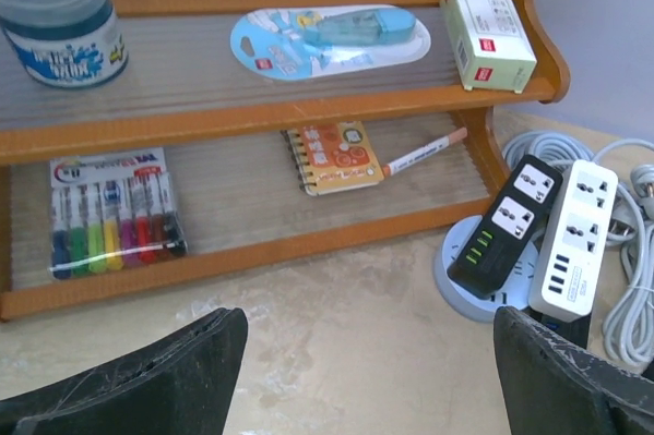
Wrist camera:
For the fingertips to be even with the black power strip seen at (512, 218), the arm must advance 9.5 inches.
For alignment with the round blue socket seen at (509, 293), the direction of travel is right.
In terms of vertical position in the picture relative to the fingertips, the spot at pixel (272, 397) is further down.
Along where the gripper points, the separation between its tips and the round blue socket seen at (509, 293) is 7.4 inches.
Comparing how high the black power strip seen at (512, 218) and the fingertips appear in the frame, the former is higher.
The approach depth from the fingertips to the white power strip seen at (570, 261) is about 7.8 inches.
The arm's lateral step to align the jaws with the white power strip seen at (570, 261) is 6.8 inches right.
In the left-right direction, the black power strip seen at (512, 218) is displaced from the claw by 4.9 inches right.
